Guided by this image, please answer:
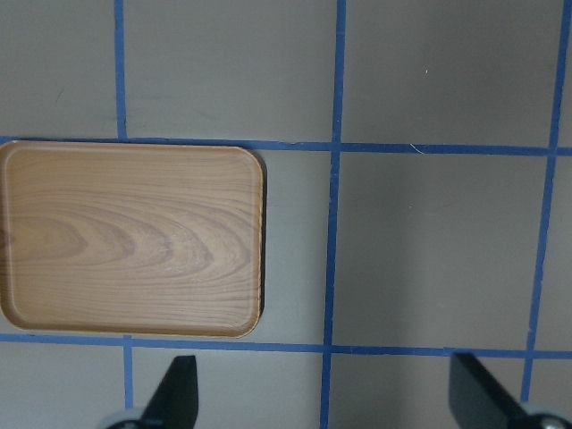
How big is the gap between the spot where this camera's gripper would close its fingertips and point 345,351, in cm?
36.1

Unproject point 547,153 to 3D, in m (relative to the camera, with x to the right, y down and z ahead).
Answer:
(0.290, -0.068, 0.464)

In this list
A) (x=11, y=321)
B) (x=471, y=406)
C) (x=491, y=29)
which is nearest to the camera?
(x=471, y=406)

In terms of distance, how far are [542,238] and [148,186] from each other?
0.46 meters

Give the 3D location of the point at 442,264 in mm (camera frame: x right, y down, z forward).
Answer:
(179, 60, 484)

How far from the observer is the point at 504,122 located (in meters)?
0.46

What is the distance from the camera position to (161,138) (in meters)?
0.47

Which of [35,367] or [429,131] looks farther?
[35,367]

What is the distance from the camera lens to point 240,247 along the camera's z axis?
0.48 metres

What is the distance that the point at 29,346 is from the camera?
0.51 meters

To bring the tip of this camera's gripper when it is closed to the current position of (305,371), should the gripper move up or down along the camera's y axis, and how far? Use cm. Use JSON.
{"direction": "down", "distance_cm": 13.4}

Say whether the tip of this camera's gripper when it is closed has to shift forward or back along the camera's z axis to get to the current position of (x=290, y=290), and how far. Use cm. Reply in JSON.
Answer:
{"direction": "forward", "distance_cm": 33.0}

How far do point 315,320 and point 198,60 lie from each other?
328 mm

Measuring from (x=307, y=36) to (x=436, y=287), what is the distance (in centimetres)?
32.3

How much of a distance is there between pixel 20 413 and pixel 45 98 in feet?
1.28

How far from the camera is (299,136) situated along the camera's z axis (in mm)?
467

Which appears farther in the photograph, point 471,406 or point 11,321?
point 11,321

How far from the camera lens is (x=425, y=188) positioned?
47.2 centimetres

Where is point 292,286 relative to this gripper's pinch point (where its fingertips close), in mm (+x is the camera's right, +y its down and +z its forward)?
(-9, 28, 330)

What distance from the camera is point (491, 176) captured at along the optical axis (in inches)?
18.47

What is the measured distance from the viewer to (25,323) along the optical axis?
499 mm

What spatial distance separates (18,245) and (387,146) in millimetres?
446

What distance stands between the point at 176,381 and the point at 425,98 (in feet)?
1.38

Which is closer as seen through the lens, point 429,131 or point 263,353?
point 429,131

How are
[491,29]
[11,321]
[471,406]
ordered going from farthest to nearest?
[11,321]
[491,29]
[471,406]

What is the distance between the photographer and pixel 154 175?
1.555ft

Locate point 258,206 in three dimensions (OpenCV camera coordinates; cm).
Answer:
(-3.6, -0.9, 47.6)
